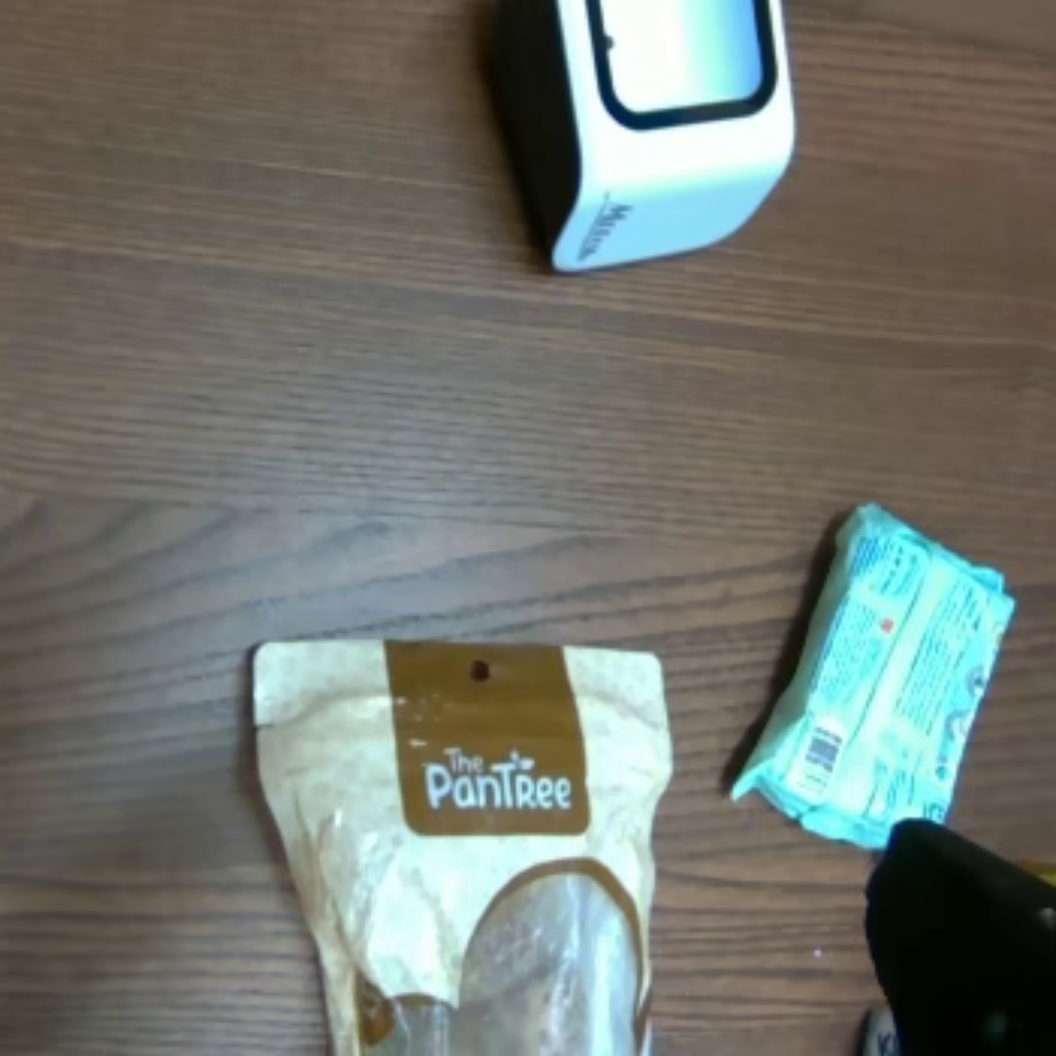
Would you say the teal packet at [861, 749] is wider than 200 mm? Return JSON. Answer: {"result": false}
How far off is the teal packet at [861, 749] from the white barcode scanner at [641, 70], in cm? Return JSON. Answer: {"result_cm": 25}
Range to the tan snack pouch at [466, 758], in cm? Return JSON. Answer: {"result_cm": 32}
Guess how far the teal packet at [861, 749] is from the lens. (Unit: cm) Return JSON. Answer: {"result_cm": 36}
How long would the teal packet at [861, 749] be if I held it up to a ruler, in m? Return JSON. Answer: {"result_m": 0.12}
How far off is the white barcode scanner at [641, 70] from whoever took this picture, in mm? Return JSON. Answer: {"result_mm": 332}
